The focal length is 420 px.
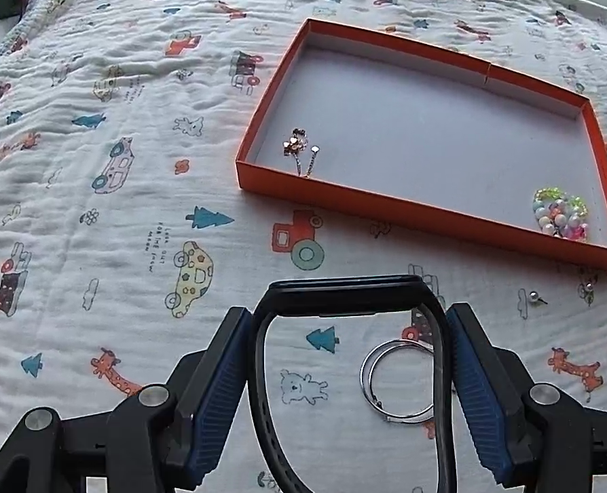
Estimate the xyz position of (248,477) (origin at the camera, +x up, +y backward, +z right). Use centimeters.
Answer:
(-12.6, -20.3, -3.3)

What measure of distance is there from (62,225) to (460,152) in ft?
1.05

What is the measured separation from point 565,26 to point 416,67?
0.30 metres

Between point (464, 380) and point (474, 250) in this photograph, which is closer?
point (464, 380)

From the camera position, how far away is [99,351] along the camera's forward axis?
0.759ft

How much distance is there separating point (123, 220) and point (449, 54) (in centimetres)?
32.2

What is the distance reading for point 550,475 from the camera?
0.05 metres

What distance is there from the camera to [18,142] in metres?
0.30

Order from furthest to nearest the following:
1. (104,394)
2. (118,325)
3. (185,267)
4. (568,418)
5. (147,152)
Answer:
(147,152), (185,267), (118,325), (104,394), (568,418)

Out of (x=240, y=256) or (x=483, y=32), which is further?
(x=483, y=32)

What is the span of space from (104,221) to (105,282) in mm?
48

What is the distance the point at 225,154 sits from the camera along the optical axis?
12.24 inches

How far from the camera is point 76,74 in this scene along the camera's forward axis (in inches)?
13.58

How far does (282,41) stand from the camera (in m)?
0.38

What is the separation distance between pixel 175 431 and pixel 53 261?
0.24 m

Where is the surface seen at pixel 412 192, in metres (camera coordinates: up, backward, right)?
(0.040, -0.301, 0.081)

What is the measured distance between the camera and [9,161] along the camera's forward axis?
294 mm

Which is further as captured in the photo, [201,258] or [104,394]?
[201,258]

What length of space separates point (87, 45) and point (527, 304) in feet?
1.58

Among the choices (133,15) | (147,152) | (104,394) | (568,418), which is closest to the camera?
(568,418)

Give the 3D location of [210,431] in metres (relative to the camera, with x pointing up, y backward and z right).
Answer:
(-0.039, -0.081, -0.020)

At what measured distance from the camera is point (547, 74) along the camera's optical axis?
0.39m

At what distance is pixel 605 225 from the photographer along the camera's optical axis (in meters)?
0.28
